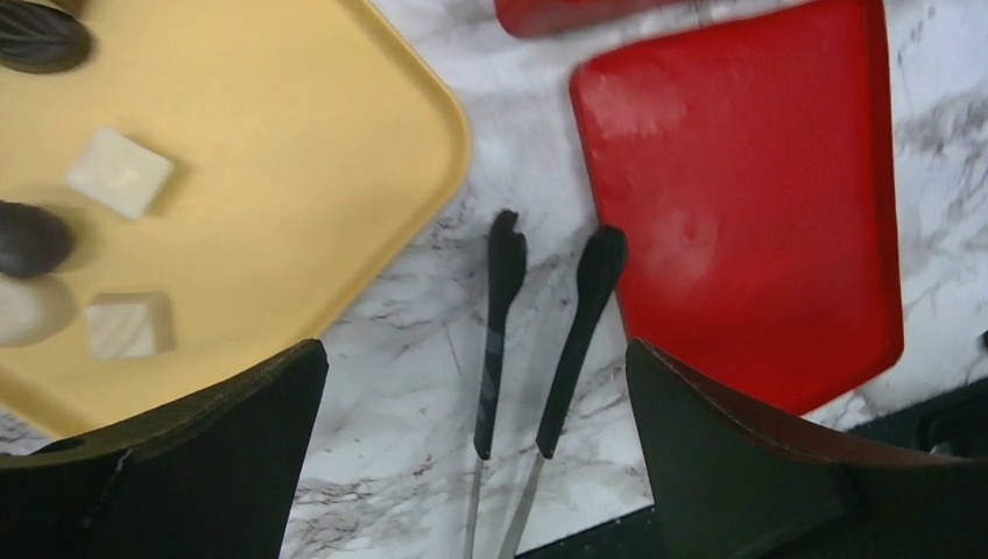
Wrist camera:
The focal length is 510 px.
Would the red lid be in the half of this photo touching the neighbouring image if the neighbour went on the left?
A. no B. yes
A.

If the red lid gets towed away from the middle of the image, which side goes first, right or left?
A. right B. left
A.

